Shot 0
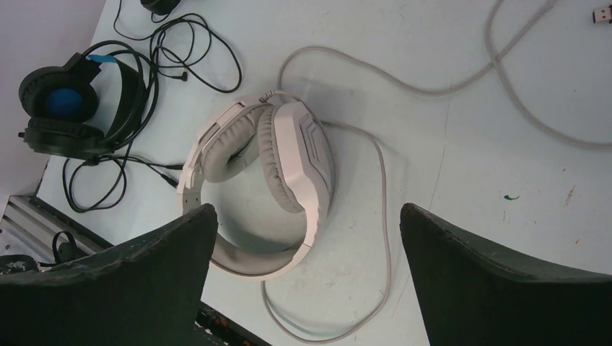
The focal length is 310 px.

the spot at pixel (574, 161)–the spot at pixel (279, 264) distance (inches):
12.0
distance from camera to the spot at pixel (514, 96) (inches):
12.1
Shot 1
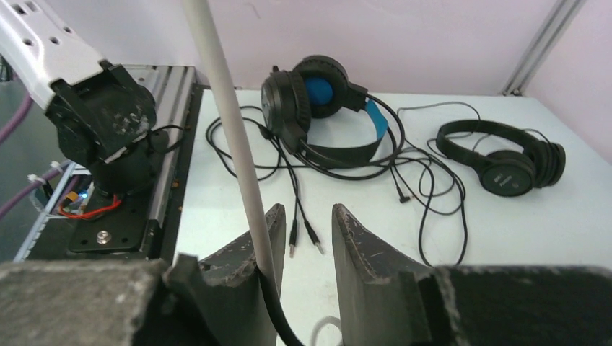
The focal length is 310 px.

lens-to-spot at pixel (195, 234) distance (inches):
14.1
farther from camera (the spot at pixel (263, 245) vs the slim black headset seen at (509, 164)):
slim black headset seen at (509, 164)
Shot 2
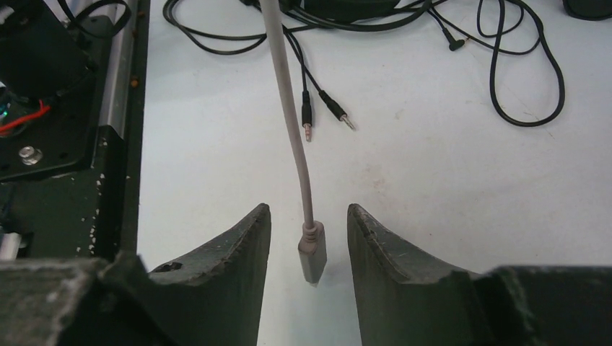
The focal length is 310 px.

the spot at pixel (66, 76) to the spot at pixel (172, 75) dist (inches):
3.2
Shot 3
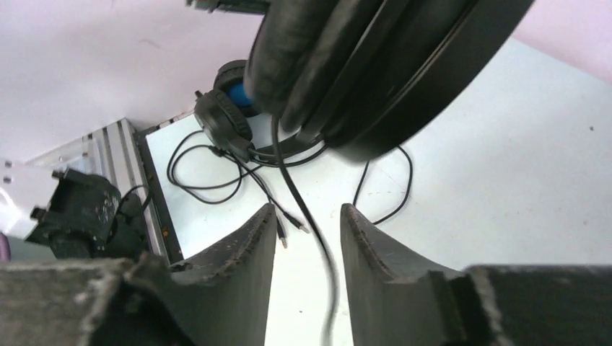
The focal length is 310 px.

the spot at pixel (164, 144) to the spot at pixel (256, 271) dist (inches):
21.2
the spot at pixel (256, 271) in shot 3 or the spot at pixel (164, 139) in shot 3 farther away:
spot at pixel (164, 139) in shot 3
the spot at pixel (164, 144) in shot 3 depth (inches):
22.3
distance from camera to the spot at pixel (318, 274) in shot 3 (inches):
15.2
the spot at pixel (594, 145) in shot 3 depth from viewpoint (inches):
17.0
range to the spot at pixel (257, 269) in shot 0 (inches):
13.6
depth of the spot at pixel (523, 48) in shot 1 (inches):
26.5
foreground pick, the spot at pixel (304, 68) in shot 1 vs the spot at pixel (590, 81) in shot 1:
spot at pixel (304, 68) in shot 1
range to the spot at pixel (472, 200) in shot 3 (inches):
16.2
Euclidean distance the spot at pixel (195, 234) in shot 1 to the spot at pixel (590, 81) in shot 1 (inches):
28.8
